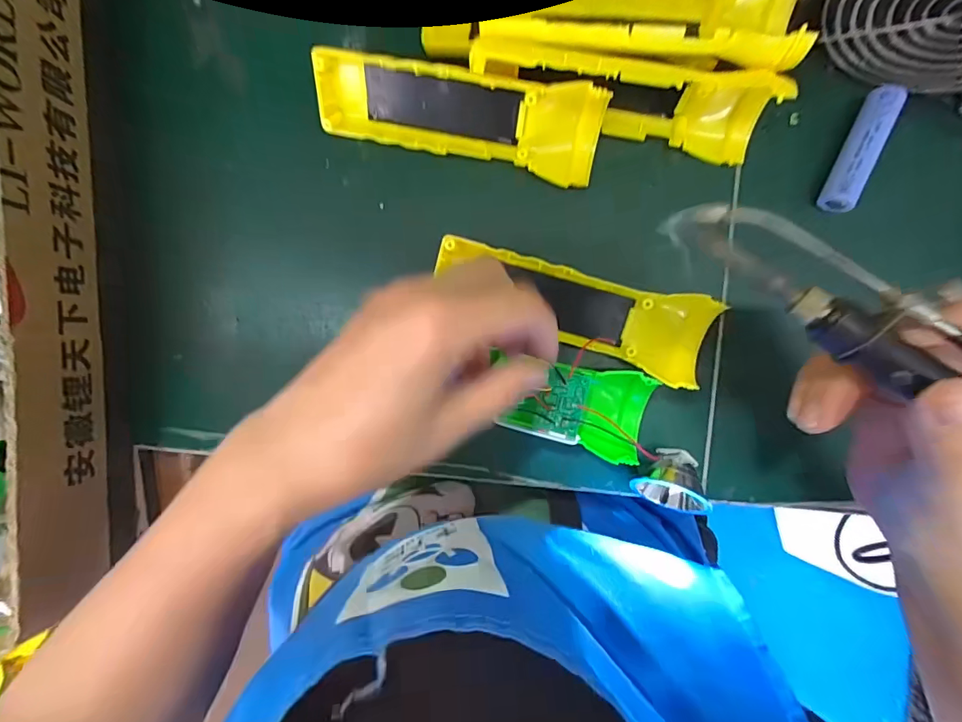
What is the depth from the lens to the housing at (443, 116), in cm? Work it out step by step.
Opposite edges: (315, 93), (601, 132)
Real size across the view ≈ 16.4 cm
Size in the image = √((601 - 315)² + (132 - 93)²) = 289 px
Focal length ≈ 450 px
Distance = focal length × real size / size in the image = 450 × 16.4 / 289 = 25.5 cm
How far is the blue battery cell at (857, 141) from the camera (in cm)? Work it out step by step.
Opposite edges: (893, 85), (831, 212)
Real size across the view ≈ 8.0 cm
Size in the image = √((893 - 831)² + (212 - 85)²) = 141 px
Distance = focal length × real size / size in the image = 450 × 8.0 / 141 = 25.5 cm
